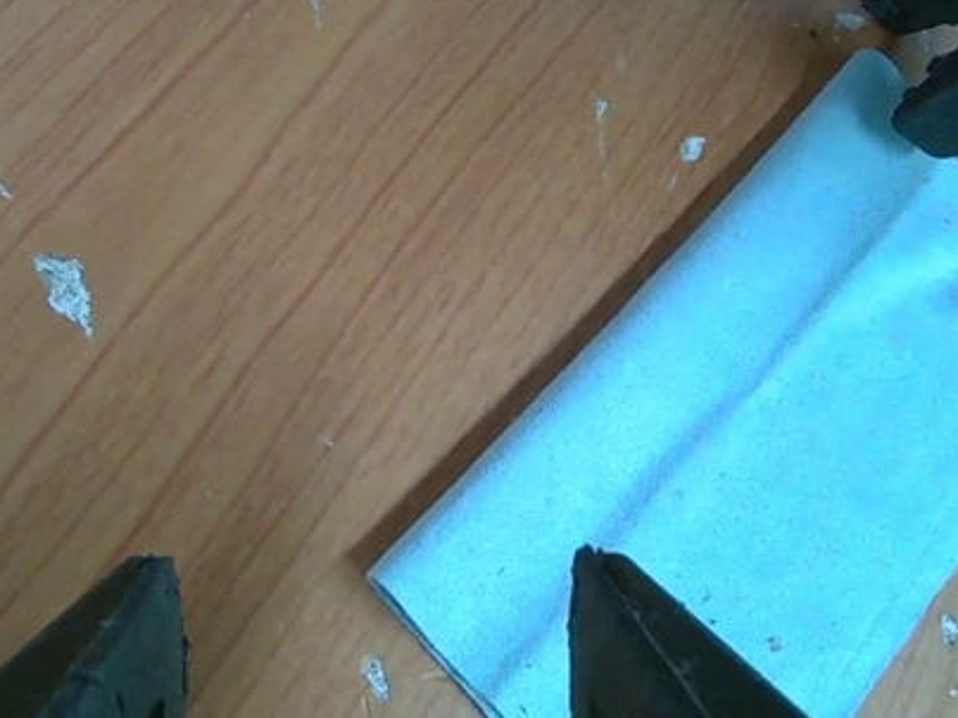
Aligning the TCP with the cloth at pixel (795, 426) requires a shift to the right.
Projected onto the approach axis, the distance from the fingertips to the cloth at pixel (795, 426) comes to 0.06m.
